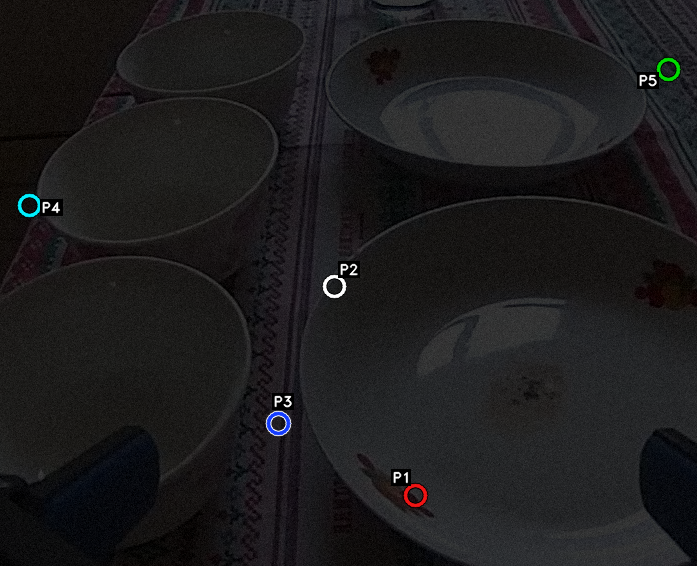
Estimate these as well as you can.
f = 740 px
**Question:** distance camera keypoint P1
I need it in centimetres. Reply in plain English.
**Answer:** Around 24 centimetres.

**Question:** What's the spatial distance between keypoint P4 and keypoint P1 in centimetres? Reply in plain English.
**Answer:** Best guess: 127 centimetres.

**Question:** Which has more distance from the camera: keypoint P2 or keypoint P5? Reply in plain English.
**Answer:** Keypoint P5, by depth.

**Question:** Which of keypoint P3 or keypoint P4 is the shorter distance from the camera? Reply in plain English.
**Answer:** Going with keypoint P3.

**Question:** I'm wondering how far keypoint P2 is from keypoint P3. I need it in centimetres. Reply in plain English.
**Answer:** Somewhere around 6 centimetres.

